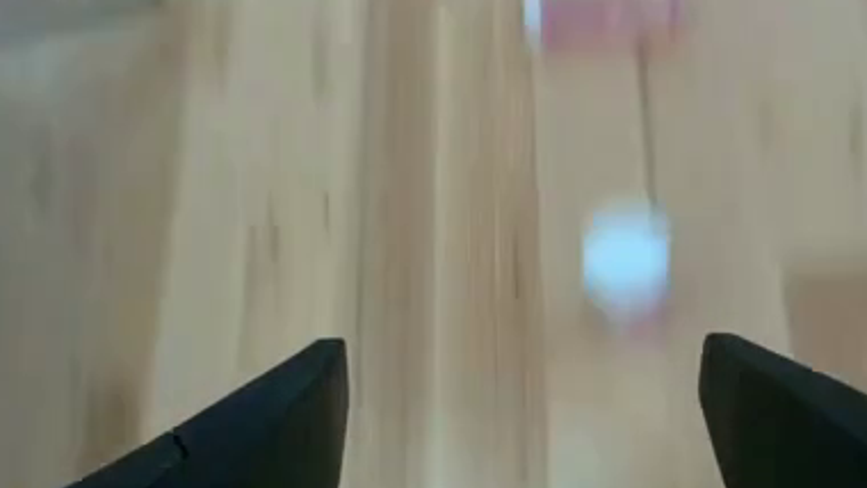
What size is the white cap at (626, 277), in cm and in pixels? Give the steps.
True size ~ 4.8 cm
Edges: (626, 204), (626, 322)
Apparent size = 322 - 204 = 118 px
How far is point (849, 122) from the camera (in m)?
0.283
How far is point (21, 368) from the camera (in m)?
0.348
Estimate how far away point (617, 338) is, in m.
0.279
